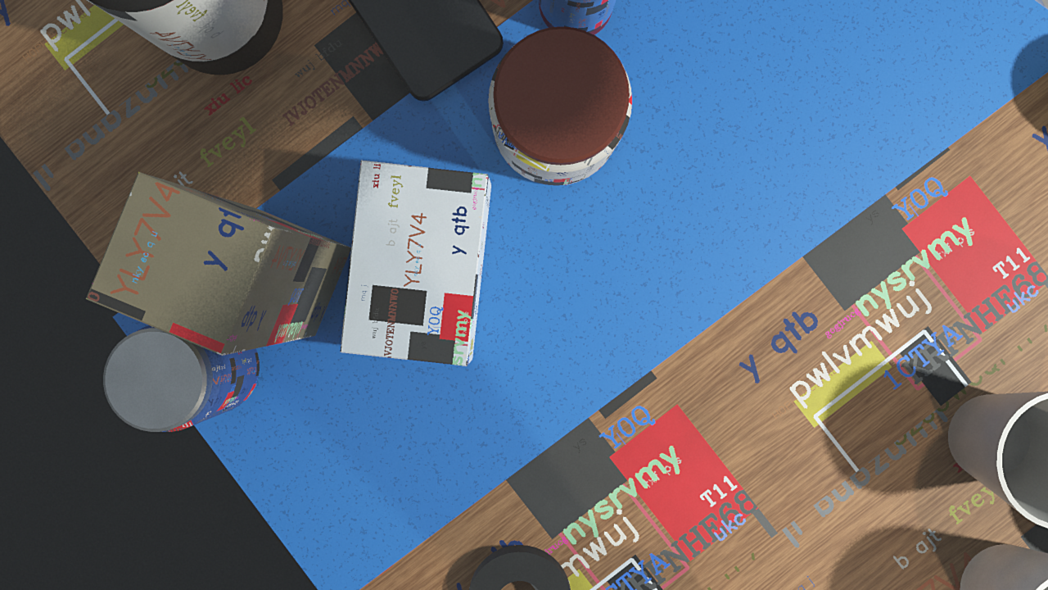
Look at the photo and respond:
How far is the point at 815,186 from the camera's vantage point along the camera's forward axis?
27.09 inches

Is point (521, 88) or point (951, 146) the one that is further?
point (951, 146)

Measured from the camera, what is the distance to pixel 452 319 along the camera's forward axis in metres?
0.621

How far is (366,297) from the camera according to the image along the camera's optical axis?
621mm

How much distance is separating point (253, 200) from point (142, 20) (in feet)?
0.544

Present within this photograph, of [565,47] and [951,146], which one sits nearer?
[565,47]

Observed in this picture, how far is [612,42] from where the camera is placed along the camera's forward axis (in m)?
0.688

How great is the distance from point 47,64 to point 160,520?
1026 mm

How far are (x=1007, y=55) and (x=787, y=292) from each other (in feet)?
0.732

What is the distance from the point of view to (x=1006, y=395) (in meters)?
0.644

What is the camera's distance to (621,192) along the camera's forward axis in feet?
2.258

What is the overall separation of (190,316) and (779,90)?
425 mm

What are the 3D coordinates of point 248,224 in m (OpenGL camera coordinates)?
(-0.131, 0.034, -0.475)

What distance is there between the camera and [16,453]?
1.547 metres

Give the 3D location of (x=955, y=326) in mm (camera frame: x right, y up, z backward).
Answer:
(298, -22, -689)

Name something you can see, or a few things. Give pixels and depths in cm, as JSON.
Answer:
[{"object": "jar", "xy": [559, 105], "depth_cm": 58.7}]

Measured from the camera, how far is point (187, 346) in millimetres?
575

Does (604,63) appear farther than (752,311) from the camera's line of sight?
No
